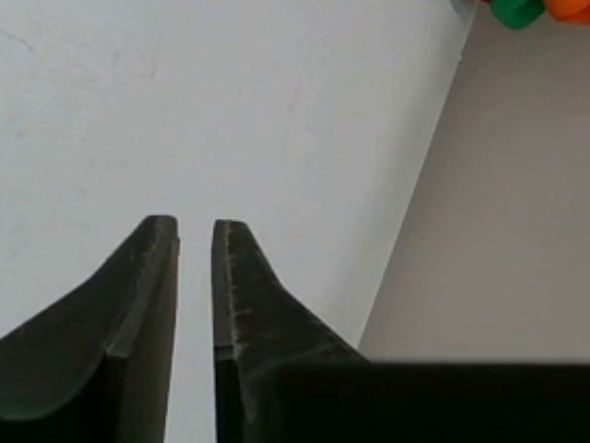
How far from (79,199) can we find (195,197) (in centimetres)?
8.5

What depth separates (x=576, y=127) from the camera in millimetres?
724

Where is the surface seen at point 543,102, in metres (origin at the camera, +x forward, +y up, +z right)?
(0.731, 0.106, 0.218)

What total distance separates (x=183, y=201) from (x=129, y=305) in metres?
0.229

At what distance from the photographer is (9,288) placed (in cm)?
23.9

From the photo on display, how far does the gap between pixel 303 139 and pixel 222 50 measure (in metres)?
0.127

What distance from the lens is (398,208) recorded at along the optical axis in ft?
2.389

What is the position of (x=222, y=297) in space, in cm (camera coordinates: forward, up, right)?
(10.4, -0.9, -0.9)

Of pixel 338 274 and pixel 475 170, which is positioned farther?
pixel 475 170

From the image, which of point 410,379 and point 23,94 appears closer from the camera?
point 410,379

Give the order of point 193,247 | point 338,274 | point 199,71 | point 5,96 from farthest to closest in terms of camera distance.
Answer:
point 338,274 → point 193,247 → point 199,71 → point 5,96

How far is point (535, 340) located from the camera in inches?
29.22

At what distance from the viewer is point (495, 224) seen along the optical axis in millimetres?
748

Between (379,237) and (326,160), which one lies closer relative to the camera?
(326,160)

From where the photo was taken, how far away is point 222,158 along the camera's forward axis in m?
0.347

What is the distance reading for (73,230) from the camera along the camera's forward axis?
261mm

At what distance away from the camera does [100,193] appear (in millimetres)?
267

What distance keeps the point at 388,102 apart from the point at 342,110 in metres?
0.094

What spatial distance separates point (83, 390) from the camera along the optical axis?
0.236 feet

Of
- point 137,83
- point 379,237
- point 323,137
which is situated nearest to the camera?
point 137,83

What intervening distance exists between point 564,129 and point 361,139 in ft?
0.887

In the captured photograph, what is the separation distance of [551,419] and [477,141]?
0.734 meters

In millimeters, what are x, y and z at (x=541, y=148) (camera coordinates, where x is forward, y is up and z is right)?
(733, 66, 216)
